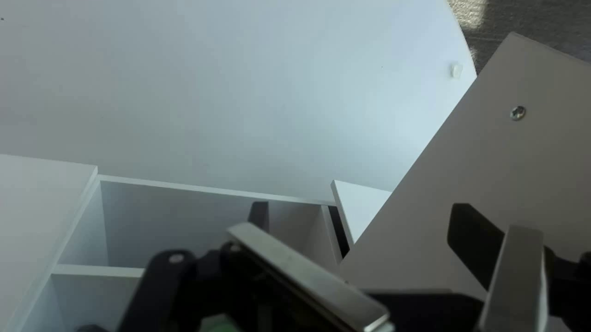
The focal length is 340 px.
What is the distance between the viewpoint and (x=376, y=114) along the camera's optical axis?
424 millimetres

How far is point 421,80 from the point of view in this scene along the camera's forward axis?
40.2 cm

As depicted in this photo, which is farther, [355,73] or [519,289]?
[355,73]

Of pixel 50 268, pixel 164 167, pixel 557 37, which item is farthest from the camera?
pixel 557 37

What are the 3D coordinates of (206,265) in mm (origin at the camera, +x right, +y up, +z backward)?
(-28, -31, -107)

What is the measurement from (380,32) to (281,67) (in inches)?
4.39

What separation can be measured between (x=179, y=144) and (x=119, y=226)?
4.58 inches

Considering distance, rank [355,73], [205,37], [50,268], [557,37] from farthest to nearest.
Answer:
[557,37] > [355,73] > [205,37] > [50,268]

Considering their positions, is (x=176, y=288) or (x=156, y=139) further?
(x=156, y=139)

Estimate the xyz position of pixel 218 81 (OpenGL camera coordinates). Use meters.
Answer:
(-0.087, 0.096, -0.376)

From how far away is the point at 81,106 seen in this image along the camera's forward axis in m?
0.375

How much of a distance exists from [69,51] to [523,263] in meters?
0.407

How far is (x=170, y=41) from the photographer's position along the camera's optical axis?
345mm

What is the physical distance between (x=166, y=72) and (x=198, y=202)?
0.144 meters

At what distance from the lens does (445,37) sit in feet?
1.221

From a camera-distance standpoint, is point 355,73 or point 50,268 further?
point 355,73

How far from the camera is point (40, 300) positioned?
240mm

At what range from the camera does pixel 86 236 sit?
32.0 centimetres

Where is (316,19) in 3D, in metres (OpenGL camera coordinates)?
(0.021, 0.153, -0.347)

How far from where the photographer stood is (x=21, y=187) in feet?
0.958

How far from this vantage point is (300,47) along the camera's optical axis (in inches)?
14.30

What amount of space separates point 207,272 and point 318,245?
11.90 inches

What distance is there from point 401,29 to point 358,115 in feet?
0.352
